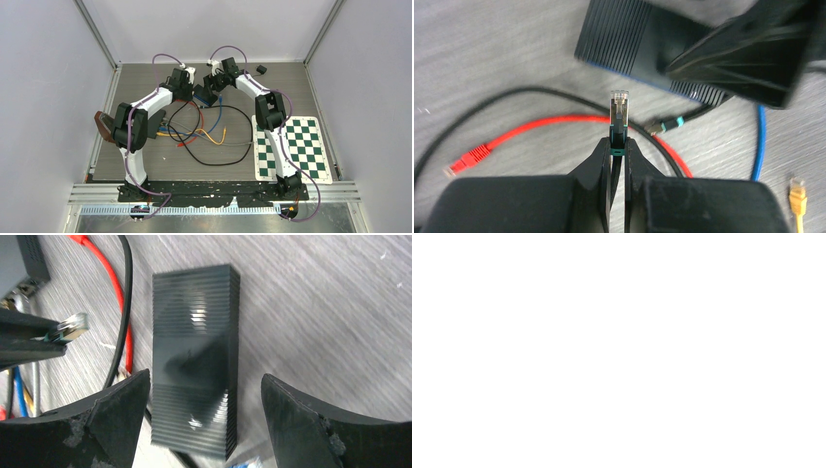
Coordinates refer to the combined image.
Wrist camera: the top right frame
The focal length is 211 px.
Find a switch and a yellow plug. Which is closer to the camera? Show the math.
Switch: pixel (632, 44), depth: about 18.4 cm
Yellow plug: pixel (797, 192), depth: about 23.9 cm
Comparison: 18.4 < 23.9
Closer: switch
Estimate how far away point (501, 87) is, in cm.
19.9
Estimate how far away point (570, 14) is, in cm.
19.5
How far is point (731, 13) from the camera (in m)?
0.210
